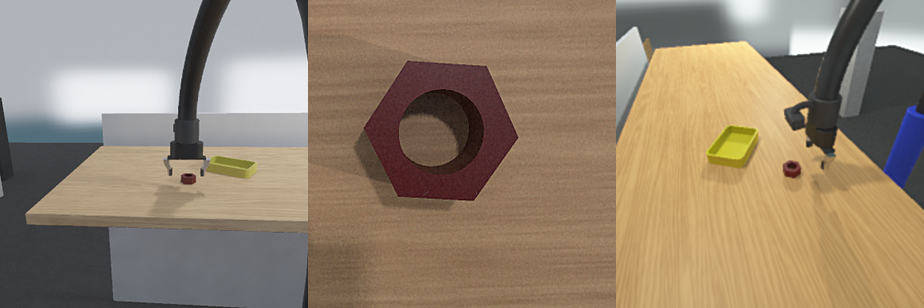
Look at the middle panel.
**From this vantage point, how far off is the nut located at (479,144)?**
Close to 0.129 m.

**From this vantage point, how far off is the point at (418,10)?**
Close to 0.139 m.

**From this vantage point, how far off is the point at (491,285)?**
Close to 0.153 m.

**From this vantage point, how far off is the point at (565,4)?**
Close to 0.148 m.

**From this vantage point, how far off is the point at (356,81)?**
Close to 0.137 m.

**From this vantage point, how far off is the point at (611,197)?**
Close to 0.158 m.

